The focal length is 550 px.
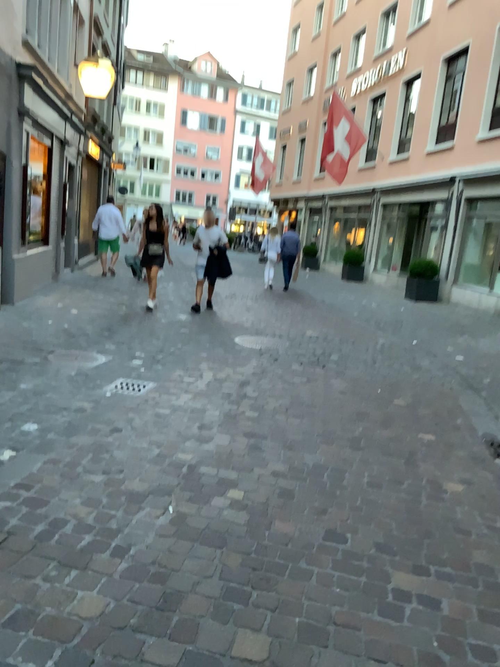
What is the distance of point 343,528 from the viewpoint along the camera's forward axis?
2.44 metres

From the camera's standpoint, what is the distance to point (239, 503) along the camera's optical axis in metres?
2.59

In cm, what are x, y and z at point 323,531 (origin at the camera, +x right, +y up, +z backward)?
(32, -89, -240)

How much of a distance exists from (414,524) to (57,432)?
199 cm

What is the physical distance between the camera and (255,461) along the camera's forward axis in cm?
307

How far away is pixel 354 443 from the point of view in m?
3.50

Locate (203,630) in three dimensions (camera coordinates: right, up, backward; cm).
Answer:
(-14, -96, -175)

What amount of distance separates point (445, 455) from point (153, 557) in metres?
2.09

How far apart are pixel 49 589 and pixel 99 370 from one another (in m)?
2.82

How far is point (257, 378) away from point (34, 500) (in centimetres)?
259

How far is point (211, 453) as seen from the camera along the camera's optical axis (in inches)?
123

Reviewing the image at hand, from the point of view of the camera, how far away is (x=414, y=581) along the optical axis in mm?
2119

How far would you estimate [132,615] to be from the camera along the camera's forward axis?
5.85 ft

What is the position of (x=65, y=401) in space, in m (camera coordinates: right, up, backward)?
(-1.24, -0.50, -3.73)

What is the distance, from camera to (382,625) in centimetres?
185

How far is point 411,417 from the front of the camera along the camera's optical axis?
4.13 metres

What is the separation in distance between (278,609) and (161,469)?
1.15 m
